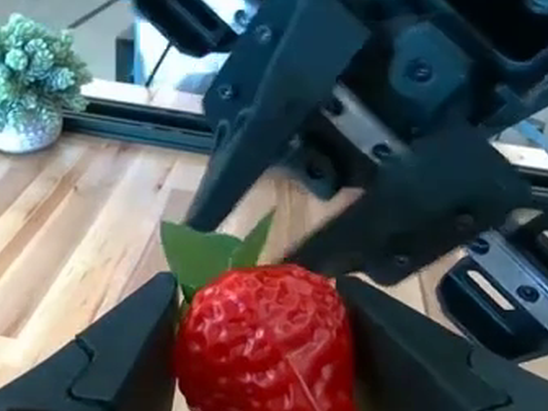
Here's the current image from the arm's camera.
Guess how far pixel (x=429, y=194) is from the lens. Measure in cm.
14.4
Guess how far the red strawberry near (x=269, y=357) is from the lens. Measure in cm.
8.1
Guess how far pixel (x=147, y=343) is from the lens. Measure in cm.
7.3
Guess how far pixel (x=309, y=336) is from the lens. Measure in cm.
8.4
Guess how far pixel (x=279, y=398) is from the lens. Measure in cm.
8.1
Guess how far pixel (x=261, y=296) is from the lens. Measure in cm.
8.5
